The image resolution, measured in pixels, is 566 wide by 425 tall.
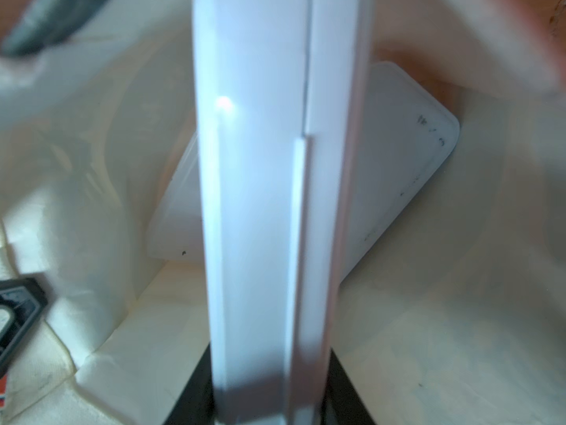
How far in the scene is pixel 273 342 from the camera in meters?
0.06

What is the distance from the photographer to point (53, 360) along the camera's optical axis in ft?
0.52

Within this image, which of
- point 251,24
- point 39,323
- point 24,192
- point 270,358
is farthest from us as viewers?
point 39,323

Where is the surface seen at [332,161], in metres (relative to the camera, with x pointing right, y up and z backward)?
(0.009, 0.009, -0.052)

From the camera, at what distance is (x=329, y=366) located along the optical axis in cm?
8.0

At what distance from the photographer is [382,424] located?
0.19m

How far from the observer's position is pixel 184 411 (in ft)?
0.21

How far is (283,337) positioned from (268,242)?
0.074ft

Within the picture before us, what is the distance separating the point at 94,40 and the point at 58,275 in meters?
0.15

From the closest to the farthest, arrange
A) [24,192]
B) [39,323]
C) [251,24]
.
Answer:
[251,24]
[24,192]
[39,323]

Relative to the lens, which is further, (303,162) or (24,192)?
(24,192)

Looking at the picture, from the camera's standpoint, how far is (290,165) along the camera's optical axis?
5.2 cm

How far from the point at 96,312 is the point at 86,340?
0.053 feet

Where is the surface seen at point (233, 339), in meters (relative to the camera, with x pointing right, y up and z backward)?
(-0.012, -0.028, -0.064)

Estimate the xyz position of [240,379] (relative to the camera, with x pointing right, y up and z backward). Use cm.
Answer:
(-1.1, -3.8, -6.6)

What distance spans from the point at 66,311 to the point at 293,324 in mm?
169

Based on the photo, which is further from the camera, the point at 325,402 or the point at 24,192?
the point at 24,192

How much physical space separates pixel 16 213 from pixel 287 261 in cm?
16.7

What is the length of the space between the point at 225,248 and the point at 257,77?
32 mm

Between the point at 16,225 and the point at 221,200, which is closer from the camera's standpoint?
the point at 221,200

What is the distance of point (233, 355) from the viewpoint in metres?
0.07

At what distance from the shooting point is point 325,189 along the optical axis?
0.05 m

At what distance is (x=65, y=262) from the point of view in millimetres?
155
